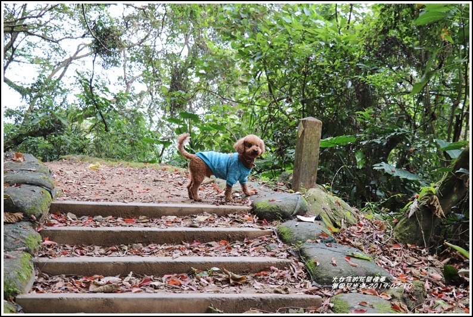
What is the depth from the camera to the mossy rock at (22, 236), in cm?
322.9
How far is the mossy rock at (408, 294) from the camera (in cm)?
314.5
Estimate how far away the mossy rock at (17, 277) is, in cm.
280.1
